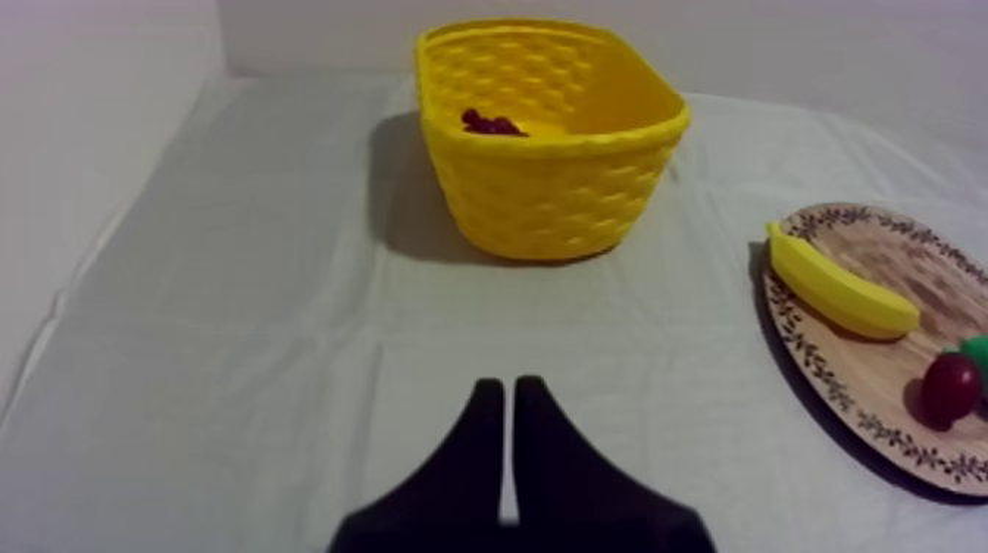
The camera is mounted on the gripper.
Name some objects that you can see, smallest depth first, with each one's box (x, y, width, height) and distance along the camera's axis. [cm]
dark red fruit: [922, 353, 59, 75], 29.6 cm
round wooden plate: [763, 204, 225, 293], 33.9 cm
yellow banana: [767, 222, 153, 118], 35.8 cm
yellow basket: [416, 19, 274, 241], 51.3 cm

